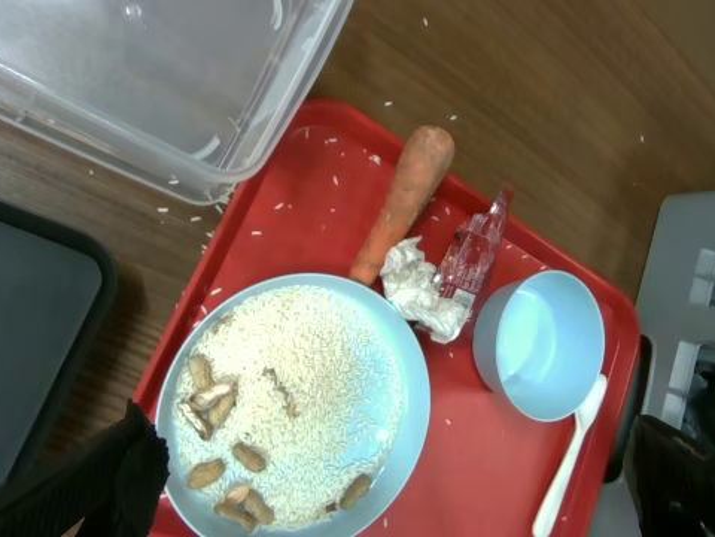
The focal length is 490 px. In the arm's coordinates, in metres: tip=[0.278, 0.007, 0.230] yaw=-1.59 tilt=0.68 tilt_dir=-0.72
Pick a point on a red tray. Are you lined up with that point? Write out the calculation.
Red tray: at (492, 454)
Spot straight below the gripper: (222, 337)
Gap right in the image ≈ 0.220 m
Gap up in the image ≈ -0.108 m
Image right, in the arm's axes = (cos(yaw), sin(yaw)) = (cos(-1.59), sin(-1.59)) = (-0.019, -1.000)
Image up, in the arm's axes = (-sin(yaw), cos(yaw)) = (1.000, -0.019)
Move = gap right × image right + gap up × image up = 0.220 × (-0.019, -1.000) + (-0.108) × (1.000, -0.019) = (-0.112, -0.218) m
Goal = tip + move = (0.278, 0.007) + (-0.112, -0.218) = (0.166, -0.211) m
Distance to move = √((-0.112)² + (-0.218)²) = 0.245 m
Lined up (within 0.02 m)? 0.245 ≥ 0.02, so no
